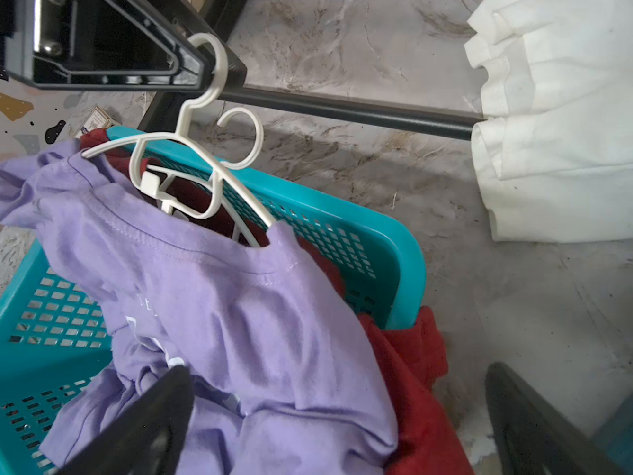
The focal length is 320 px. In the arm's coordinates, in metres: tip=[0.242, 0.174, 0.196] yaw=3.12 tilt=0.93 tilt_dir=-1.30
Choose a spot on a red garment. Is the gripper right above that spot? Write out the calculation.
Red garment: at (426, 461)
Going straight down, the gripper lands at: (388, 370)
Gap right in the image ≈ 0.015 m
Gap up in the image ≈ -0.030 m
Image right, in the arm's axes = (cos(yaw), sin(yaw)) = (cos(3.12), sin(3.12)) = (-1.000, 0.022)
Image up, in the arm's axes = (-sin(yaw), cos(yaw)) = (-0.022, -1.000)
Move = gap right · image right + gap up · image up = 0.015 · (-1.000, 0.022) + (-0.030) · (-0.022, -1.000) = (-0.014, 0.030) m
New position = tip + move = (0.242, 0.174) + (-0.014, 0.030) = (0.228, 0.204) m
Distance to move = √((-0.014)² + 0.030²) = 0.033 m
Lined up (within 0.02 m)? 0.033 ≥ 0.02, so no
